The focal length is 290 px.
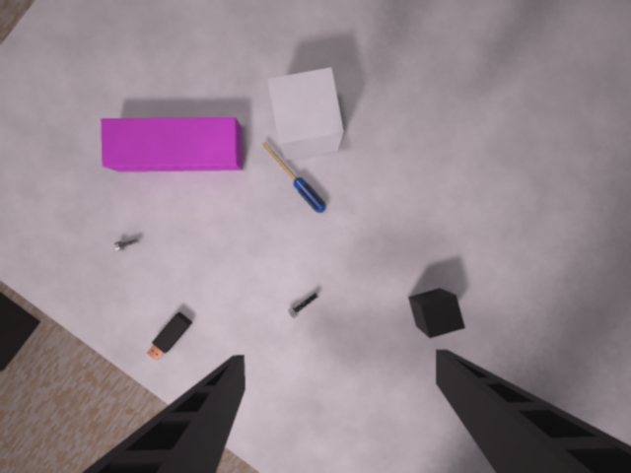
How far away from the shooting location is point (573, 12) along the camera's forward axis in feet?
0.941

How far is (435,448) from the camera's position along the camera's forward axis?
289 millimetres

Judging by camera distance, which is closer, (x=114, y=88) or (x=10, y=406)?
(x=114, y=88)

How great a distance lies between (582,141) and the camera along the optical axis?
0.946ft

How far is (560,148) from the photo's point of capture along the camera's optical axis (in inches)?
11.34

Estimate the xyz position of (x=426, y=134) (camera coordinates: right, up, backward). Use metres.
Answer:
(0.110, 0.101, -0.286)

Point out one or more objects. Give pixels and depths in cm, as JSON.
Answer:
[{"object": "bolt", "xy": [302, 305], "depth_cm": 27.9}, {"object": "cube", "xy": [306, 113], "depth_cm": 23.1}, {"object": "screwdriver", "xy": [302, 186], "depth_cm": 27.2}, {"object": "block", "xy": [436, 312], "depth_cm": 25.4}, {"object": "USB stick", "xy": [170, 335], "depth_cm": 27.4}]

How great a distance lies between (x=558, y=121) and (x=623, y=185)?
9.2 centimetres

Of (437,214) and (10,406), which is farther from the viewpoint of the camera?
(10,406)

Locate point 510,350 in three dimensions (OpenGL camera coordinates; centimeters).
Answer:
(19.5, -11.4, -28.9)

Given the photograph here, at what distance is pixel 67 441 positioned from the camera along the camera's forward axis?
1212mm

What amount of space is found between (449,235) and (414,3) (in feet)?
0.758

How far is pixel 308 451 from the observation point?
0.287 metres

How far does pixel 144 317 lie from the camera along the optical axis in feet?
0.928

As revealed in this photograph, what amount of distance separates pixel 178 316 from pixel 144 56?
25.4cm

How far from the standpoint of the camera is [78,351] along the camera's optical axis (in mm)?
1209

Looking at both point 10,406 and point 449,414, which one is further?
point 10,406

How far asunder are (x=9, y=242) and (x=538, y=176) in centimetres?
52.4
